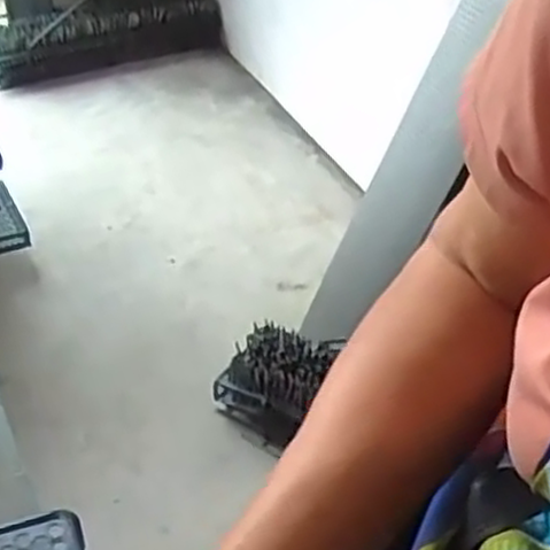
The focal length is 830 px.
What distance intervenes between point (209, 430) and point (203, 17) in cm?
137.0

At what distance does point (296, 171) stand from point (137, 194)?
0.34m

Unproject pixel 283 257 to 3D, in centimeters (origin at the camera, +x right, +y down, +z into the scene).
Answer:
(1.3, -3.1, 156.2)

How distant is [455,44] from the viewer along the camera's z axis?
1169 mm

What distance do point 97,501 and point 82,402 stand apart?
174 mm

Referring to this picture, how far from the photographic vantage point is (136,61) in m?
2.16

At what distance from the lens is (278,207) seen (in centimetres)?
166.5

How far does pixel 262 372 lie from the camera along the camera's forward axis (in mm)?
1204

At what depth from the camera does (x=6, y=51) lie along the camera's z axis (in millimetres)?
2034

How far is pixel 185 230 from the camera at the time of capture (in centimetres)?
160.9

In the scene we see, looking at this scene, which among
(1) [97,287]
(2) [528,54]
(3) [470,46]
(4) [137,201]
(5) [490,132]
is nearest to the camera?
(2) [528,54]

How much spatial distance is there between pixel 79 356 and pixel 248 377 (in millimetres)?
294

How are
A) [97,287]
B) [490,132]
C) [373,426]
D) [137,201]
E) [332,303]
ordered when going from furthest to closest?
[137,201] > [97,287] > [332,303] > [373,426] > [490,132]

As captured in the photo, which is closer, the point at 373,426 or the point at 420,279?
the point at 373,426

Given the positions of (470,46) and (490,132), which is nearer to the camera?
(490,132)

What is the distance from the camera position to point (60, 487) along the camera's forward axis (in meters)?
1.18

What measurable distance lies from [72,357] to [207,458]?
277mm

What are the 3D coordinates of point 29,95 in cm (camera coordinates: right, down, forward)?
(-58.7, -42.7, 197.1)

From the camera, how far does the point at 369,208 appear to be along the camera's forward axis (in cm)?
127.1

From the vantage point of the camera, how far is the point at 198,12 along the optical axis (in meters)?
2.26

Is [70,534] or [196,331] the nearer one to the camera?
[70,534]

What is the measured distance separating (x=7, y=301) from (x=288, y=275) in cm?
51.0

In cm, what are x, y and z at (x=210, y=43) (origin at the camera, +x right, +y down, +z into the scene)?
(-17.8, -63.0, 230.0)
